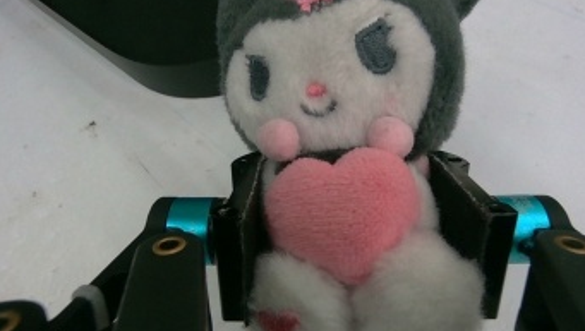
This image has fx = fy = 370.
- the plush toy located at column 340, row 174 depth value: 8 centimeters
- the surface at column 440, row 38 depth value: 8 centimeters
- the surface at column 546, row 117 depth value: 18 centimeters
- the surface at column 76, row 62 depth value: 26 centimeters
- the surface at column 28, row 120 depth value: 24 centimeters
